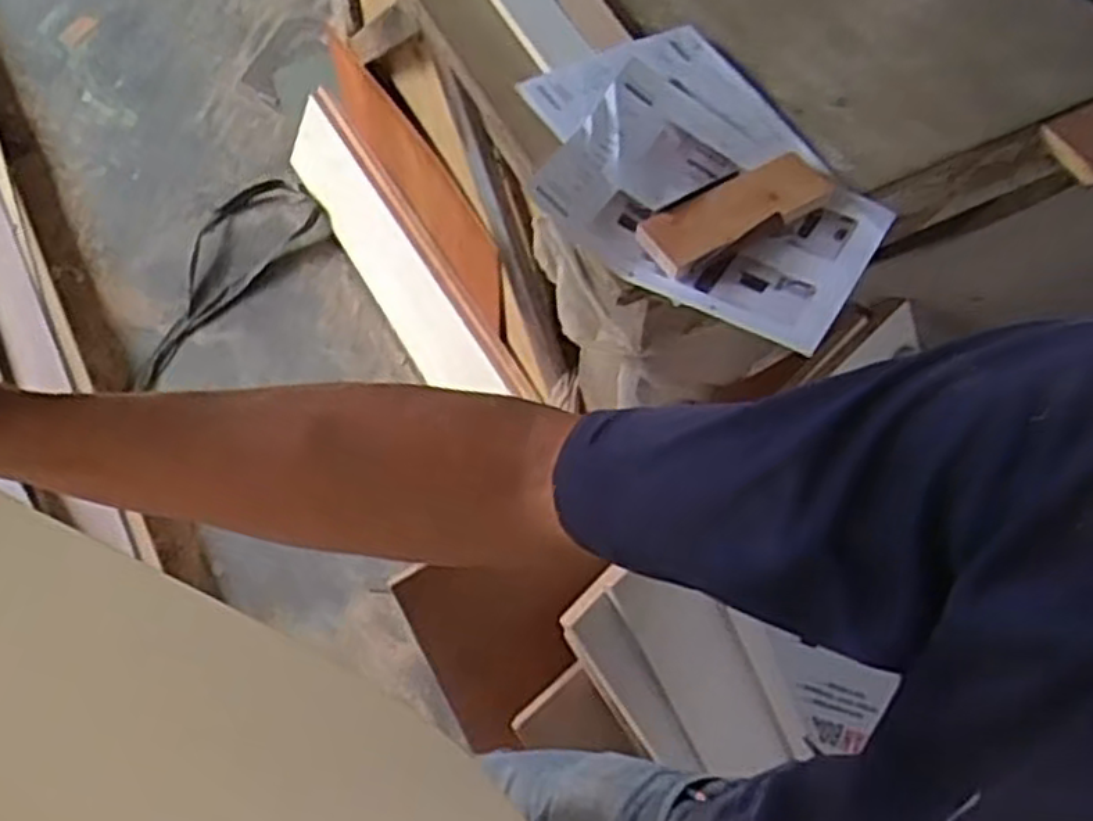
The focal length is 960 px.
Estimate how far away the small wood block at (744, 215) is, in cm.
87.8
